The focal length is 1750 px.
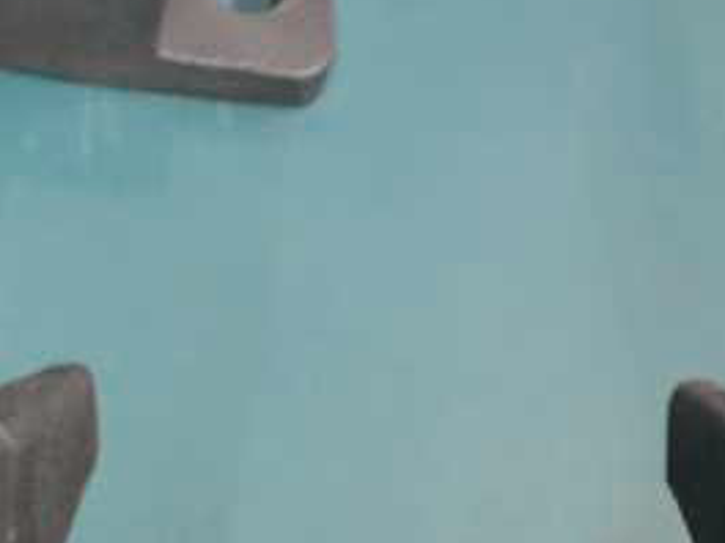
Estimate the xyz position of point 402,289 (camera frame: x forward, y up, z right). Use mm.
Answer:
(295, -3, 7)

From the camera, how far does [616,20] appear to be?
0.346 m

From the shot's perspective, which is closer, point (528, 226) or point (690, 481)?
point (690, 481)

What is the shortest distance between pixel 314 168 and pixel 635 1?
0.087 metres

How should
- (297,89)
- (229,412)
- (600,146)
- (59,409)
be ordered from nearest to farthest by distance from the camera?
(59,409), (229,412), (297,89), (600,146)

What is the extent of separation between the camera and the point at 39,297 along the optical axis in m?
0.273

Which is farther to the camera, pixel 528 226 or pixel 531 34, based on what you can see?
pixel 531 34

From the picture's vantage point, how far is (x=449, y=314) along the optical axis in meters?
0.296

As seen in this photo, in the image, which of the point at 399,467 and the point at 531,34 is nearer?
the point at 399,467

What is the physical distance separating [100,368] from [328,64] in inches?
2.83

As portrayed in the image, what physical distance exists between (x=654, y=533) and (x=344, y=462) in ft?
0.175

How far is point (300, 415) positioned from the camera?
0.276 m

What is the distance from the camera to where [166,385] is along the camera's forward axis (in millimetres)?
272

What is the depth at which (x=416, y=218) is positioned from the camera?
0.998 ft

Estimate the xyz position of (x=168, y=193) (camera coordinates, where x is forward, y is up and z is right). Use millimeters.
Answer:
(291, 13, -32)

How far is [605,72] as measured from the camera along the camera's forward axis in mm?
337

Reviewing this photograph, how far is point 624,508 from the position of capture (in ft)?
0.939

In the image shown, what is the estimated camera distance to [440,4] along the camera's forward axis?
0.334 metres

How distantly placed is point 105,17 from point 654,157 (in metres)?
0.109

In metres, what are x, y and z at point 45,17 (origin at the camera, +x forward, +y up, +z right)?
(0.283, 0.041, -0.051)

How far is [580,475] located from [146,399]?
73mm

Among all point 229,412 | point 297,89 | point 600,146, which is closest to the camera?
point 229,412

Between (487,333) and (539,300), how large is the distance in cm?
1.3
